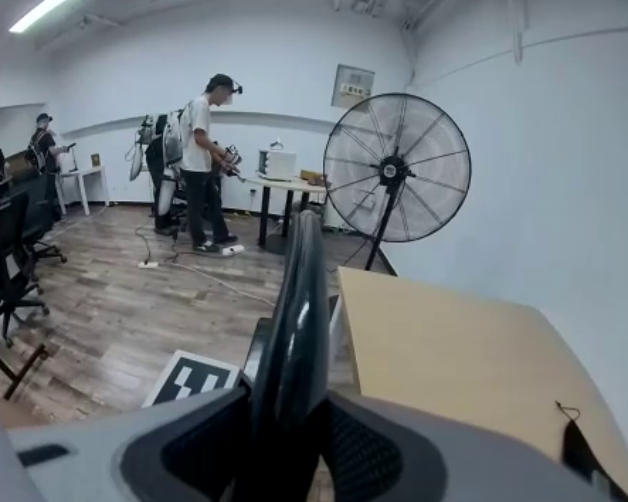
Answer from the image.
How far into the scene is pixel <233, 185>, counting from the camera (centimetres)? about 310.3 centimetres
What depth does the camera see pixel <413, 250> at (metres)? about 2.102 metres
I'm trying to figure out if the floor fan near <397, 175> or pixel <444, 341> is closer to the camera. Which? pixel <444, 341>
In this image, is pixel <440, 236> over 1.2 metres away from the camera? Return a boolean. true
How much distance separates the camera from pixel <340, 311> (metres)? about 0.649 metres
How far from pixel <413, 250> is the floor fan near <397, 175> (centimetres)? about 120.2 centimetres
